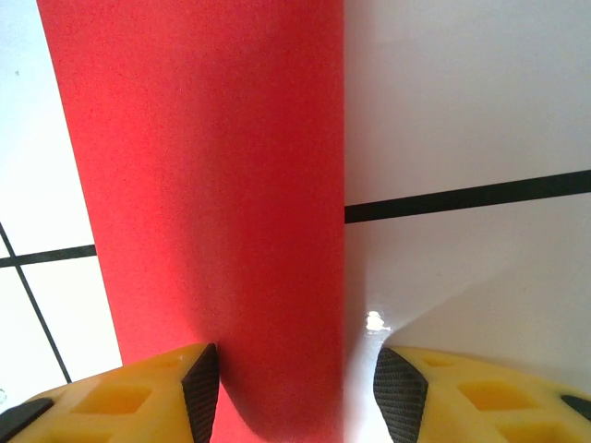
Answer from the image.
Prompt: How far apart are the surface at [472, 43] and the surface at [260, 100] in real space, point to point?
Response: 1.6 inches

Prompt: What distance separates the surface at [260, 100] from the camera?
Response: 3.1 inches

Prompt: The surface at [141, 121] nearer to the lens than the surface at [472, 43]?
Response: no

Prompt: between the surface at [281, 188] and the surface at [181, 295] which is further from camera
Response: the surface at [181, 295]

Prompt: Estimate the distance that separates the surface at [281, 188] and the surface at [396, 210].
Response: 1.0 inches

Prompt: Does the surface at [199, 419] fall at a range of less than 2 inches from the camera?
Response: no

Prompt: please estimate depth for the surface at [396, 210]
Response: 3.0 inches

